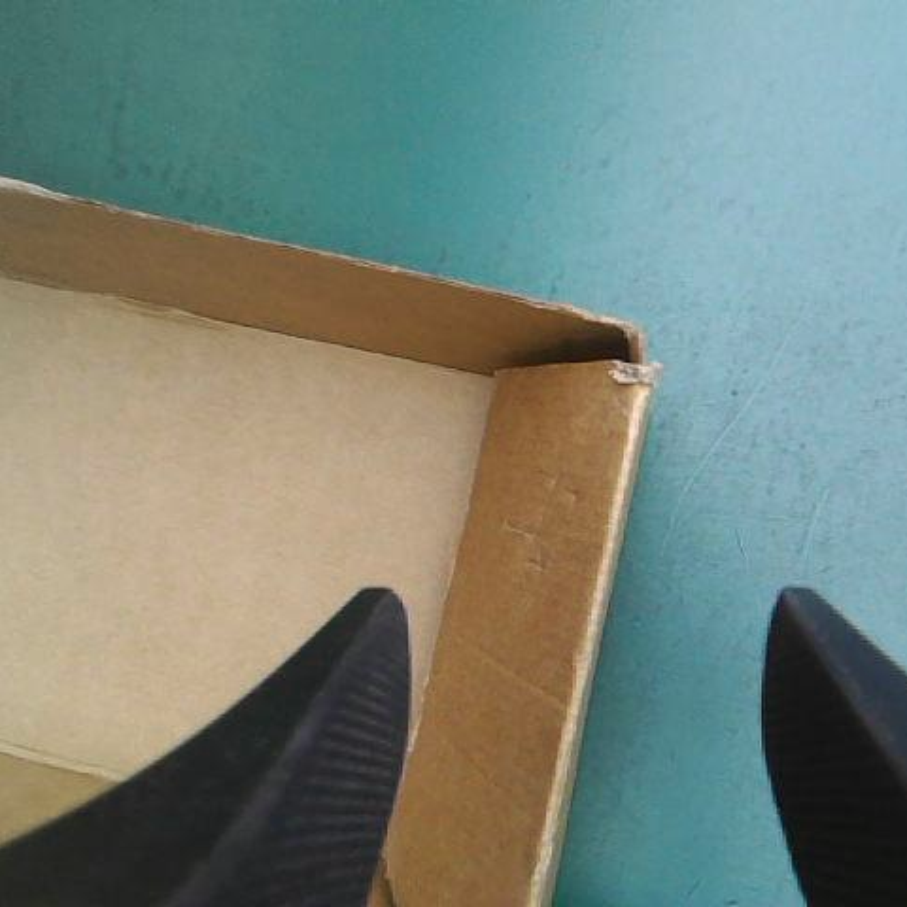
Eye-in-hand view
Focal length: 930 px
<question>Please find the distance between the box at pixel <229, 433> and the gripper's fingertips. A rough figure will do.</question>
<answer>Close to 0.27 m.</answer>
